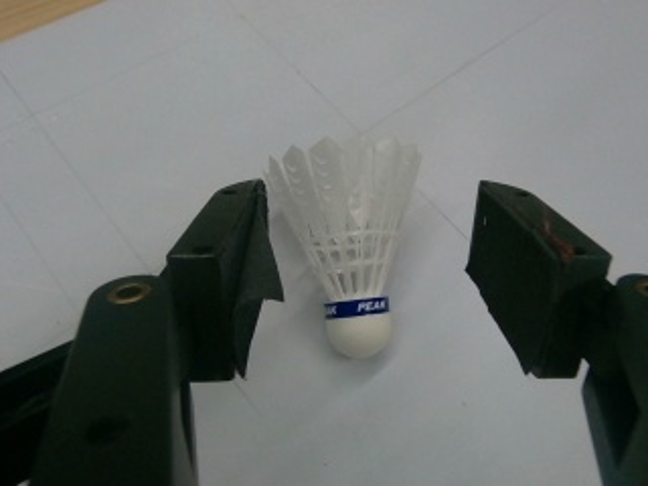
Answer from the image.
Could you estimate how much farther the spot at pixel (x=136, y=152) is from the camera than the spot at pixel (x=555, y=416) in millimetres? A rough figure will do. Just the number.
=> 36
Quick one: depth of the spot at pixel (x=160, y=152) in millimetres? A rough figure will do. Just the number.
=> 212
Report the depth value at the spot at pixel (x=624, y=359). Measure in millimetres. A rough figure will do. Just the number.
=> 64
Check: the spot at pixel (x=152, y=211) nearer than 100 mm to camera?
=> No.
